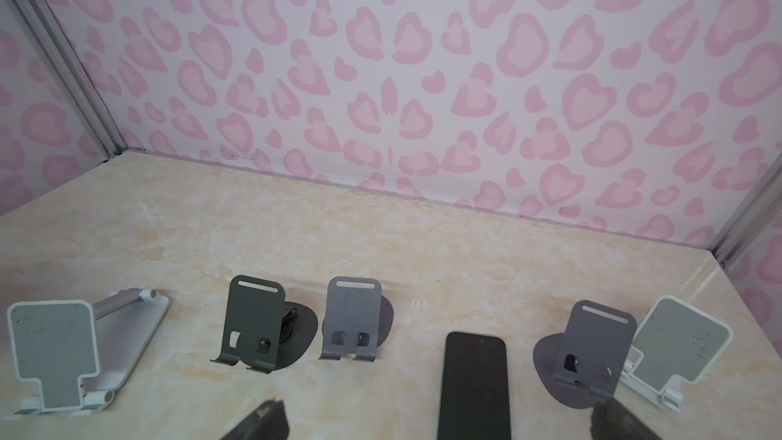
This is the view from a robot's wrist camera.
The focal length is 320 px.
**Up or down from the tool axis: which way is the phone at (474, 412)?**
Down.

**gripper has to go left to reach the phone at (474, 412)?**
Nope.

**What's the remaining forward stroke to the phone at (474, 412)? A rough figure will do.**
14 centimetres.

